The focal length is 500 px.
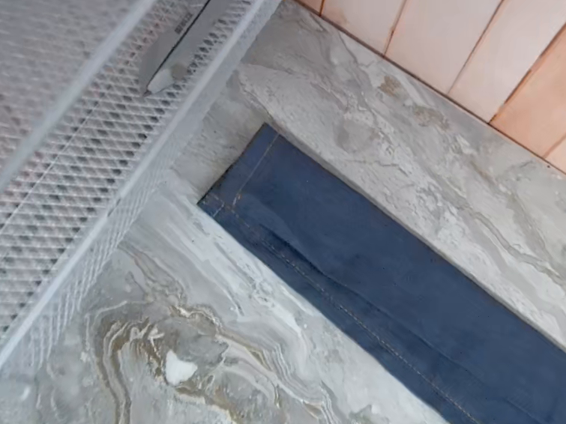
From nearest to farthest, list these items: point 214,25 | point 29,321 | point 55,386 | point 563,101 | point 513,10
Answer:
point 29,321
point 214,25
point 55,386
point 513,10
point 563,101

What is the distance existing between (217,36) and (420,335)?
0.238 m

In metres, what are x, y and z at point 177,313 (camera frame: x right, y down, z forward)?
(-0.069, 0.068, 0.371)

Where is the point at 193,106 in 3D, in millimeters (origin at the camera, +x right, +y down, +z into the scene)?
(-39, -45, 269)

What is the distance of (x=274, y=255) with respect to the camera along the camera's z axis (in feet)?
1.287

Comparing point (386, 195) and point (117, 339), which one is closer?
point (117, 339)

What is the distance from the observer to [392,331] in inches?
14.83

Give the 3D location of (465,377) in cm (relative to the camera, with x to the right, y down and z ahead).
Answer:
(14.3, 12.2, 36.7)

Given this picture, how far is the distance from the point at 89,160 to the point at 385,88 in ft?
0.924

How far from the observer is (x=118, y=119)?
0.859 ft

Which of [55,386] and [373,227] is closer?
[55,386]

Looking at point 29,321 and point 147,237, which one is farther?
point 147,237

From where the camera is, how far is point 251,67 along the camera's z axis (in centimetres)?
45.0

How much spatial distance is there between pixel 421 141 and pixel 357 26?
0.392ft

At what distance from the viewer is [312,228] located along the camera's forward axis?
402 millimetres

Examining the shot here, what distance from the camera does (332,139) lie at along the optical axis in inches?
17.08

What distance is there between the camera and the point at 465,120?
0.454m

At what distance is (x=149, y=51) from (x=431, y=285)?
0.817ft

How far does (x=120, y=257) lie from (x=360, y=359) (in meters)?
0.181

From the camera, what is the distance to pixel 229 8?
0.292 m

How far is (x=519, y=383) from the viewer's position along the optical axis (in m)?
0.367

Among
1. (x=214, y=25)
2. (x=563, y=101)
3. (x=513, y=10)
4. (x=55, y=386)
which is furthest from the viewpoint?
(x=563, y=101)

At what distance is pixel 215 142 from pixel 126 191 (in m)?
0.179
